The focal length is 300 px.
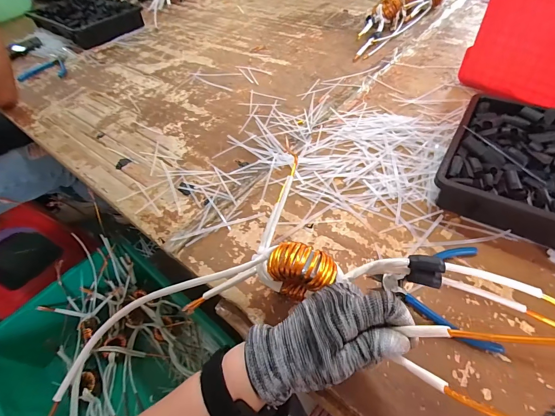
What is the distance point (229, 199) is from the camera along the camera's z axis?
48.8cm

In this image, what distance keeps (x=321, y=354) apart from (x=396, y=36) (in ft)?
2.853

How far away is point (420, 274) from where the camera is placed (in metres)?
0.302

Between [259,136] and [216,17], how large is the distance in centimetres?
72.7

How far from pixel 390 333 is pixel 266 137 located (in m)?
0.435

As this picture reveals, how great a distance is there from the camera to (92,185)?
55.1cm

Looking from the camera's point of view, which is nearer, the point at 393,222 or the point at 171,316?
the point at 393,222

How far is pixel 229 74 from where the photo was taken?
769 millimetres

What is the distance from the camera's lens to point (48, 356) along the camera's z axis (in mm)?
862

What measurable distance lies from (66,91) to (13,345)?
2.090 ft

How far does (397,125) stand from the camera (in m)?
0.563

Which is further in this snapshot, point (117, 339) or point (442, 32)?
point (117, 339)

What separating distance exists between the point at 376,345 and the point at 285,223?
247 millimetres

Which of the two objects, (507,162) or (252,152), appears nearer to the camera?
(507,162)

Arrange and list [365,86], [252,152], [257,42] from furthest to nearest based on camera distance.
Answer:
1. [257,42]
2. [365,86]
3. [252,152]

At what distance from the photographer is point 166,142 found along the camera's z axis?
611mm

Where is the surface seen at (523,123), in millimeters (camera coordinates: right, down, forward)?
(388, -134, 457)

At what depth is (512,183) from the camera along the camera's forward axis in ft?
1.282

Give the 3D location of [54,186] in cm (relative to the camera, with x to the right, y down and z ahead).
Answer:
(-60.1, -6.0, 84.4)

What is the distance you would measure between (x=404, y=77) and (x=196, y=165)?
504 mm

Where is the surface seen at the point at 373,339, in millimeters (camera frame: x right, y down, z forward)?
(74, 101, 233)

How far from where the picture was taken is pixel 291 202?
18.89 inches

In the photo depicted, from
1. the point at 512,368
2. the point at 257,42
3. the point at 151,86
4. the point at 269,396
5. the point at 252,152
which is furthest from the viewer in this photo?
the point at 257,42
